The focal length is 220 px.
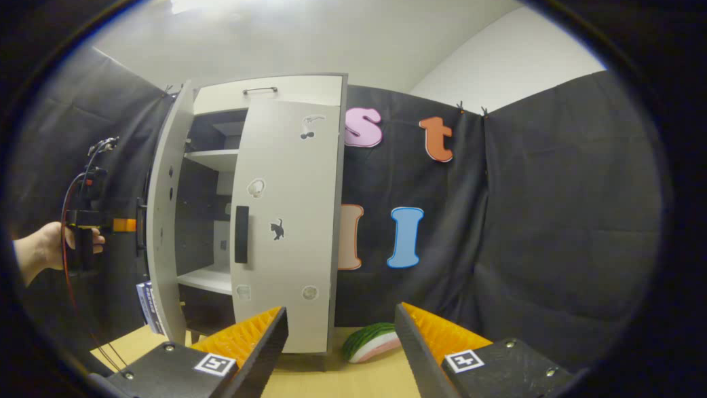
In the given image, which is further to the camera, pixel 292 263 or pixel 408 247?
pixel 408 247

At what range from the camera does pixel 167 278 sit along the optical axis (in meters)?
0.398

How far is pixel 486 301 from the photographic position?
0.811 meters

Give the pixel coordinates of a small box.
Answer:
(148, 308)

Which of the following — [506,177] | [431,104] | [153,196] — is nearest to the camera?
[153,196]

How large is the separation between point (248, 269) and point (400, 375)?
67.9cm

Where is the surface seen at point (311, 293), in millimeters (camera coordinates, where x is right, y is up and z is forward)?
(-105, -267, 490)

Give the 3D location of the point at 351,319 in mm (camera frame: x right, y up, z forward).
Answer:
(-2, -634, 869)

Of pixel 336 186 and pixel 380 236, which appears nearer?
pixel 336 186

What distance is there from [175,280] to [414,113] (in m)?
1.277

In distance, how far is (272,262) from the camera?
0.485 meters

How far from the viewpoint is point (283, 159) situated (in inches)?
20.71

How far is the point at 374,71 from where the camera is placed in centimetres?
215.9

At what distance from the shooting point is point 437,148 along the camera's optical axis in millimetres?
988

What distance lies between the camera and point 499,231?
86.9 cm

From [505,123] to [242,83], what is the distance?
1235 mm

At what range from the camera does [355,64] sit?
202.7 cm

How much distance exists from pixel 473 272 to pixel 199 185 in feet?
4.282

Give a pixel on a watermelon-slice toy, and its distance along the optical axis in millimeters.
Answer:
(372, 342), 607 millimeters
